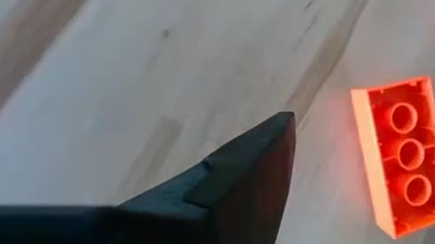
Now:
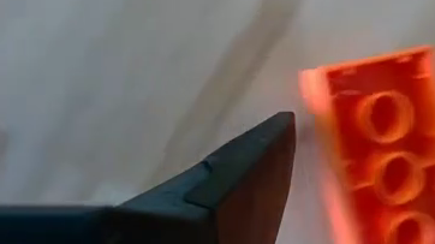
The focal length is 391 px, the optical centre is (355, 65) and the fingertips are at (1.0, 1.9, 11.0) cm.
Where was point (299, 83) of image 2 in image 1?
[350, 97]
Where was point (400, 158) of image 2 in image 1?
[411, 142]
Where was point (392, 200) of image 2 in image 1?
[407, 167]
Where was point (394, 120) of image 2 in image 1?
[407, 120]
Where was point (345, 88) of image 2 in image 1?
[378, 101]
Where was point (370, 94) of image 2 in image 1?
[393, 104]
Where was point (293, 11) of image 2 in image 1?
[342, 51]
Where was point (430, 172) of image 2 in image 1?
[428, 151]
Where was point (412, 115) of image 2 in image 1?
[417, 118]
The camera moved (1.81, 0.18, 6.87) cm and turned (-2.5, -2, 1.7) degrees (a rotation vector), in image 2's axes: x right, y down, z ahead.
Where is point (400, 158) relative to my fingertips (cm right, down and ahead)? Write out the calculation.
Match in image 1: (411, 142)
Lens distortion: small
Corrected for the turn = (411, 142) rotated by (2.5, 2, -1.7) degrees = (427, 123)
Parallax in y = 123 − 158 = -35 px
Pixels from centre = 123 − 65 = 58 px
Depth = (focal length × move down − pixels from centre × move ahead) / parallax = (391 × 0.18 − 58 × 6.87) / (-35) = (70.38 − 398.46) / (-35) = -328.08 / (-35) = 9.4 cm
Right of the camera = (x − centre x) × depth / focal length = (400 − 355) × 9.4 / 391 = 1.1 cm
Down from the camera = (y − centre y) × depth / focal length = (158 − 65) × 9.4 / 391 = 2.2 cm
Offset = (right, down, depth) − fingertips = (1.1, 2.2, 9.4) − (1.0, 1.9, 11.0) = (0.1, 0.3, -1.6) cm
Between the fingers? yes
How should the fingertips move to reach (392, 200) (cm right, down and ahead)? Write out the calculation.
Match in image 1: (407, 167)
Lens distortion: small
Corrected for the turn = (407, 167) rotated by (2.5, 2, -1.7) degrees = (423, 148)
Parallax in y = 148 − 200 = -52 px
Pixels from centre = 148 − 65 = 83 px
Depth = (focal length × move down − pixels from centre × move ahead) / parallax = (391 × 0.18 − 83 × 6.87) / (-52) = (70.38 − 570.21) / (-52) = -499.83 / (-52) = 9.6 cm
Right of the camera = (x − centre x) × depth / focal length = (392 − 355) × 9.6 / 391 = 0.9 cm
Down from the camera = (y − centre y) × depth / focal length = (200 − 65) × 9.6 / 391 = 3.3 cm
Offset = (right, down, depth) − fingertips = (0.9, 3.3, 9.6) − (1.0, 1.9, 11.0) = (-0.1, 1.4, -1.4) cm
Between the fingers? yes
